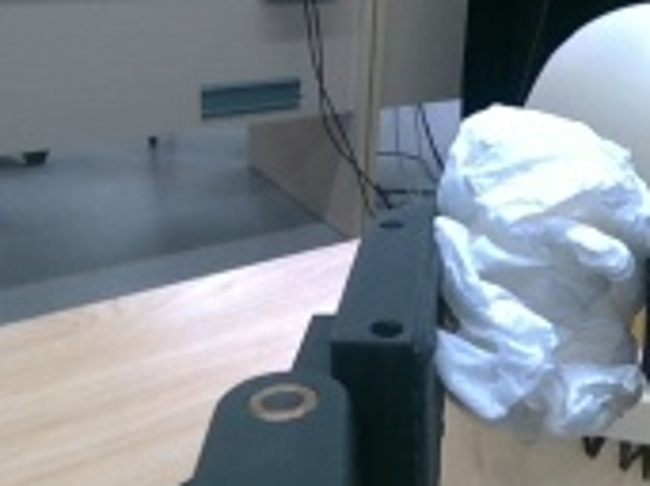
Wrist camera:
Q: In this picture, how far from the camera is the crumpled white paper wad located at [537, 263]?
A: 4 inches
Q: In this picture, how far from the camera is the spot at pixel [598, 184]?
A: 4 inches
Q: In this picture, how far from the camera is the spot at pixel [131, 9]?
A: 59 inches
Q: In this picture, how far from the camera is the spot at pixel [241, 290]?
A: 21 inches
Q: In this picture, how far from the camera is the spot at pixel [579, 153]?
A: 4 inches
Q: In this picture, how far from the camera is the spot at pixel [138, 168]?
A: 91 inches
